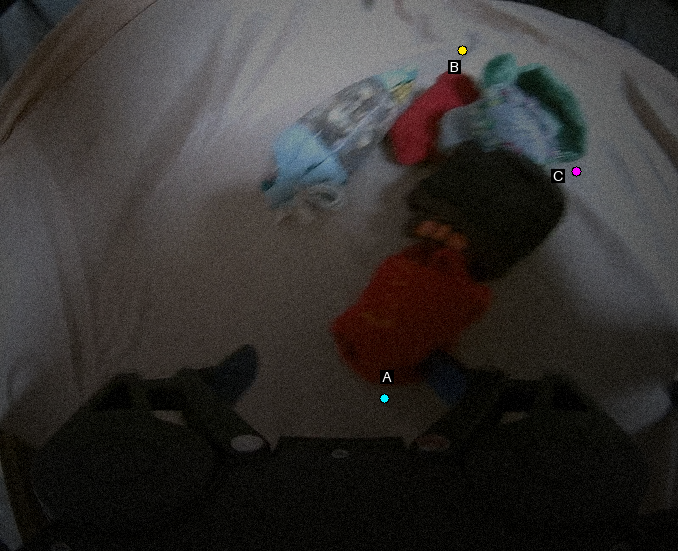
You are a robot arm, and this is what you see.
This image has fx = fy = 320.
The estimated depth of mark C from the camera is 6.1 inches.
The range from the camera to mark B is 9.0 inches.
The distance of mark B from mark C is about 6.8 inches.
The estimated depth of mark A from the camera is 6.1 inches.
